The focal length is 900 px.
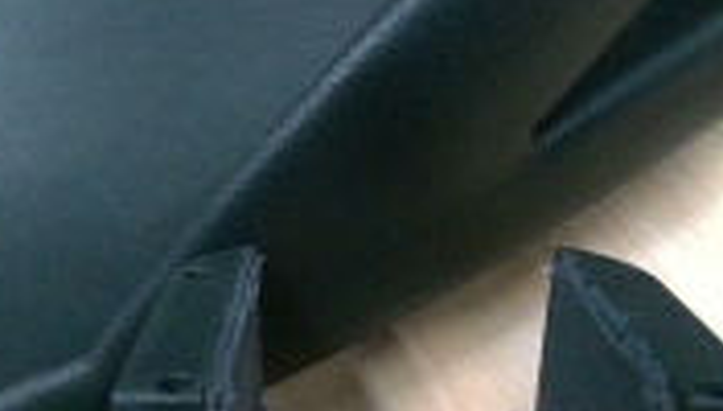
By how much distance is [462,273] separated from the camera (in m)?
0.134

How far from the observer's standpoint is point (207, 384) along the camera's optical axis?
0.071m

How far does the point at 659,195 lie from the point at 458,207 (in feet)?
0.132

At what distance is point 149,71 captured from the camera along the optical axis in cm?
15.7

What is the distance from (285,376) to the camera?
12.7 centimetres

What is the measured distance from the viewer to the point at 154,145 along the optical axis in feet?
0.487

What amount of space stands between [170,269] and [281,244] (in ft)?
0.041

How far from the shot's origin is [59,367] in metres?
0.108

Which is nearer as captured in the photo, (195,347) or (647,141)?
(195,347)

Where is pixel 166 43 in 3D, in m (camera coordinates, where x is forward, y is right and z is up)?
(0.160, -0.035, 0.029)

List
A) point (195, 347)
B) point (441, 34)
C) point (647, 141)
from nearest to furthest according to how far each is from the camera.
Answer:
point (195, 347), point (441, 34), point (647, 141)

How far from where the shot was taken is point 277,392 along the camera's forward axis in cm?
13.0

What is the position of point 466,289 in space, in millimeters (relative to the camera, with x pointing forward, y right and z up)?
(139, 16, -13)

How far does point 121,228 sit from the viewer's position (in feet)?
0.461

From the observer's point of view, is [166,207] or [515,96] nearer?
[515,96]

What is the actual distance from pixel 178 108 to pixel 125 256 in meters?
0.029

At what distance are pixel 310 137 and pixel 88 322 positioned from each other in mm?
48

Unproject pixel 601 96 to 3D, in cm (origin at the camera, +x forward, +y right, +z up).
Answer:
(13.1, 3.4, 1.5)

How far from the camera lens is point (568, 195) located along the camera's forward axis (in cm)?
13.5

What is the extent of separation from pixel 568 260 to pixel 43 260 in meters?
0.084

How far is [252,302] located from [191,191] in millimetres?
57

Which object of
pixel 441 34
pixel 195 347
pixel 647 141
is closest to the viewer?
pixel 195 347
